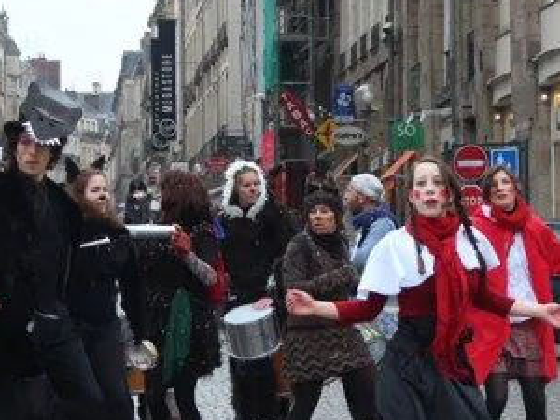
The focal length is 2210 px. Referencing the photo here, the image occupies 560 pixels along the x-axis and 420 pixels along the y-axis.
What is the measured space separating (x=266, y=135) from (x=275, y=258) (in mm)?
46925

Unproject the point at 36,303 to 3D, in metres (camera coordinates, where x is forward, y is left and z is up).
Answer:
(9.46, 1.05, -0.40)

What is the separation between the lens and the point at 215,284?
12286 millimetres

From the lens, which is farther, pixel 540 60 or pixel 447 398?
pixel 540 60

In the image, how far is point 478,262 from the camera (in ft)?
28.6

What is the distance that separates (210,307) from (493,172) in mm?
1827

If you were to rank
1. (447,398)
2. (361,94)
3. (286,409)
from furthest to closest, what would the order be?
(361,94)
(286,409)
(447,398)

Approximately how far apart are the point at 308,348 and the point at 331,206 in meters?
0.86

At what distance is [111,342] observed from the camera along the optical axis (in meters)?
10.9

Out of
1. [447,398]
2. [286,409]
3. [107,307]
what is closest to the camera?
[447,398]

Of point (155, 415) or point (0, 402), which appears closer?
point (0, 402)

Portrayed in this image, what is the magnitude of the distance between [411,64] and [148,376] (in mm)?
33724

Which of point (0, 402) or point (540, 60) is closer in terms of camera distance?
point (0, 402)

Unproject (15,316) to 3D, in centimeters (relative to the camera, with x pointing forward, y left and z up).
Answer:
(936, 112, -45)

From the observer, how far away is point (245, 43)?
77.1 m

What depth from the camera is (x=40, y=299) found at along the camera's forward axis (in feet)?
31.1

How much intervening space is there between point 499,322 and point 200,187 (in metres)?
4.13

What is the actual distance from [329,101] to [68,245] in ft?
174

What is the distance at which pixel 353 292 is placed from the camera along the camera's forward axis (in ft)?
40.4

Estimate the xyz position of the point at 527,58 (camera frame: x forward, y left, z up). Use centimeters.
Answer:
(3385, -376, 230)

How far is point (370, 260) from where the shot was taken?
8669 millimetres

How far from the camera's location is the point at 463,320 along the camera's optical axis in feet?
28.1

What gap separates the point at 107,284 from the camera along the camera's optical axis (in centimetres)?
1089
